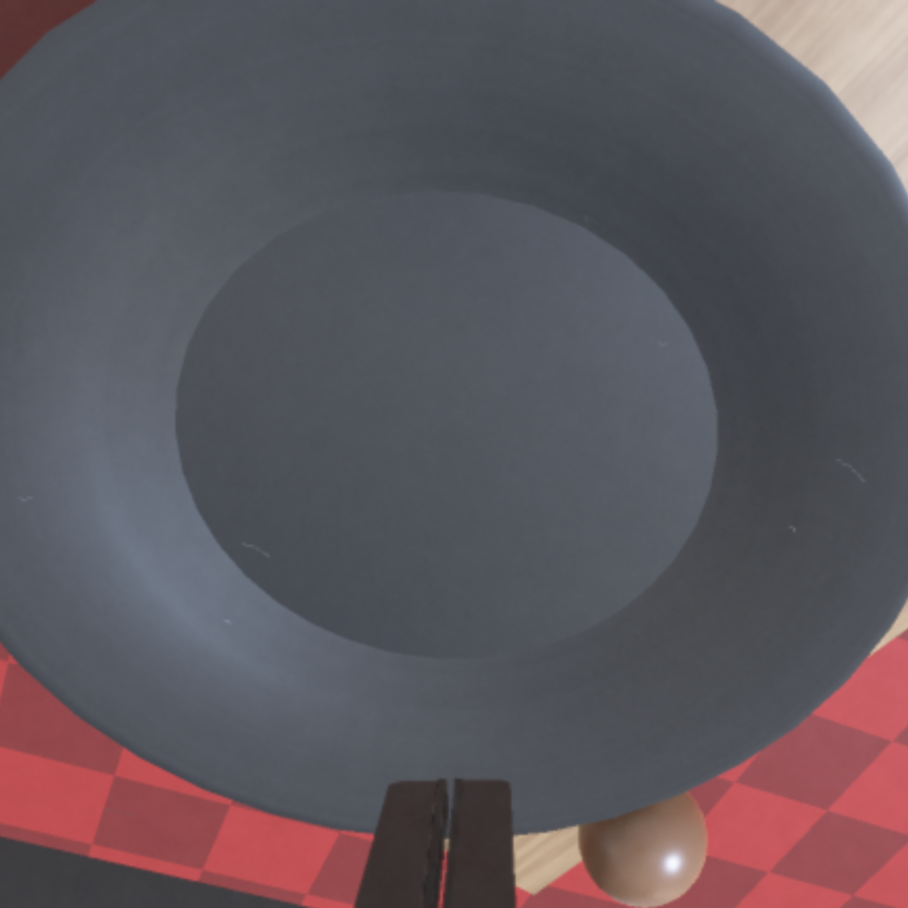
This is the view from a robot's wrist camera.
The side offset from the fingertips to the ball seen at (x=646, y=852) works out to 1.4 inches to the right.
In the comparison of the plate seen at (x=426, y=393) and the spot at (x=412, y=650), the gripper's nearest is the plate seen at (x=426, y=393).
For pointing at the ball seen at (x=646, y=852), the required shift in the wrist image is down.
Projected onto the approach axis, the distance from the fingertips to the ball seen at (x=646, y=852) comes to 3.4 inches.
